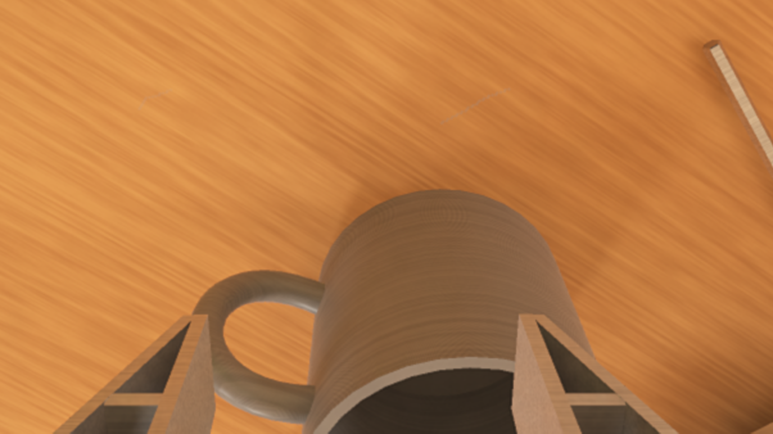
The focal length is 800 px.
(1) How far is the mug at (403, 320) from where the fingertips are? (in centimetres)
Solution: Measured at the fingertips, my distance to the mug at (403, 320) is 10.7 cm.
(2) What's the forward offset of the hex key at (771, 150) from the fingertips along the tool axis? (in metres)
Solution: Moving straight along its axis, the tool tip reaches the level of the hex key at (771, 150) after 0.153 m.
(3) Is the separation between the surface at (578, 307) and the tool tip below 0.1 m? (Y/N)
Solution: N
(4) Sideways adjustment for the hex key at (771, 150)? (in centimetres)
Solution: The side offset from the fingertips to the hex key at (771, 150) works out to 12.8 cm to the right.
